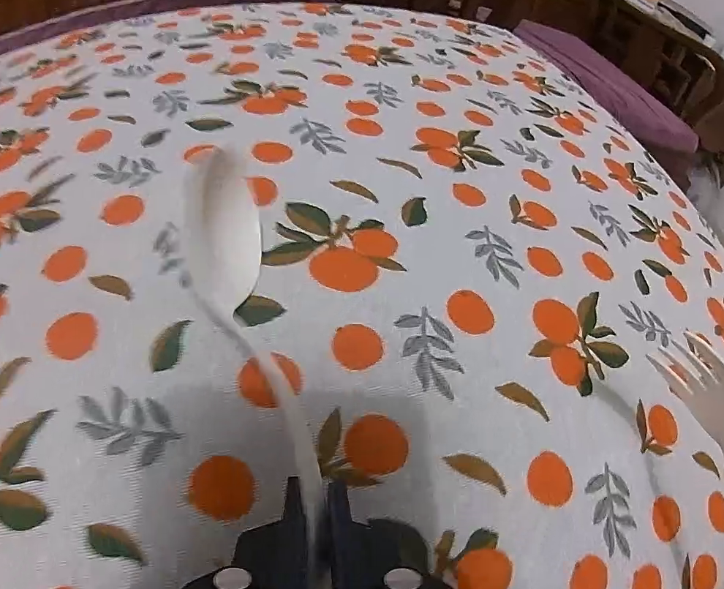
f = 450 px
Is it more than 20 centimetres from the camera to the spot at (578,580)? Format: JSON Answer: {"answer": false}
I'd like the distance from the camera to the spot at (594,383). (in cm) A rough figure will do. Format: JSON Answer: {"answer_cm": 18}
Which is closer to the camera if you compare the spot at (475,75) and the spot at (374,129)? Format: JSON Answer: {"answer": "spot at (374,129)"}
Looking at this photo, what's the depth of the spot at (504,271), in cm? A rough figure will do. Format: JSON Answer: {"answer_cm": 20}
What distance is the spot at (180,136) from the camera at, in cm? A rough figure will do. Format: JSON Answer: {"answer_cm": 23}
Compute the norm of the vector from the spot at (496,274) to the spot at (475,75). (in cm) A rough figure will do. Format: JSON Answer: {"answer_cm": 25}
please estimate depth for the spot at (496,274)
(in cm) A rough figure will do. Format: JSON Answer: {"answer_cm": 20}
